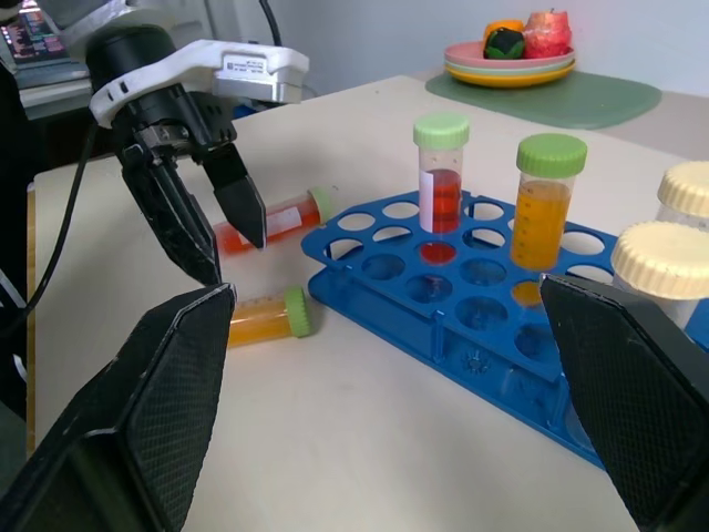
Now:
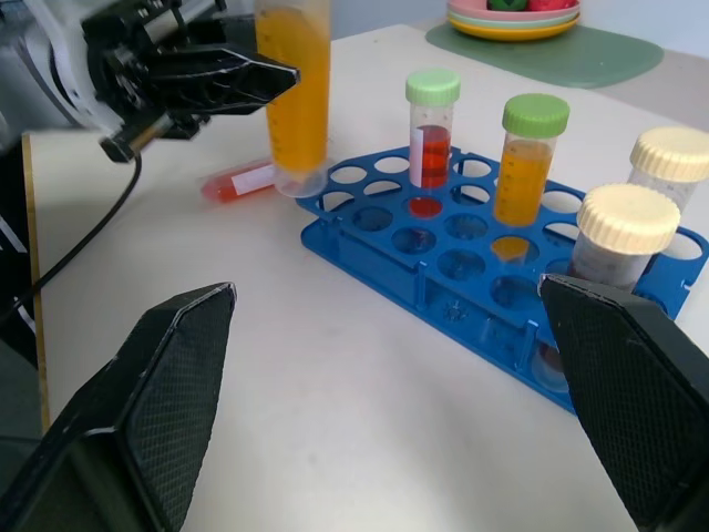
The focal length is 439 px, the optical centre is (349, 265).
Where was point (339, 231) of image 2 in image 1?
[348, 280]
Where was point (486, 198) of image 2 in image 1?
[502, 242]
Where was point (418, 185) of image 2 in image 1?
[429, 230]
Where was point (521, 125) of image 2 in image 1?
[537, 165]
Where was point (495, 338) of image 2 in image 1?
[522, 392]
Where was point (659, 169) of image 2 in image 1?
[693, 205]
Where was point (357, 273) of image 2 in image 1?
[368, 324]
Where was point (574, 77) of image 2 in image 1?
[576, 119]
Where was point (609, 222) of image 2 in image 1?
[651, 264]
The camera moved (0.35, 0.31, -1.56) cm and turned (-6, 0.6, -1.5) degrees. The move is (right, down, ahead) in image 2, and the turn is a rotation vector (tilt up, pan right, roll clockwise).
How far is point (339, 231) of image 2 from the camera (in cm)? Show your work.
Match in image 1: (348, 280)
Lens distortion: small
Corrected for the turn = (348, 280) rotated by (6, -0.6, 1.5) degrees = (344, 234)
Shift in x = 344 - 339 = 5 px, too small to triangulate
Estimated depth: about 29.3 cm
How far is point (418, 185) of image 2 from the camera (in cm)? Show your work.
Match in image 1: (429, 230)
Lens distortion: small
Corrected for the turn = (429, 230) rotated by (6, -0.6, 1.5) degrees = (427, 185)
Shift in x = 427 - 418 = 9 px, too small to triangulate
Estimated depth: about 31.5 cm
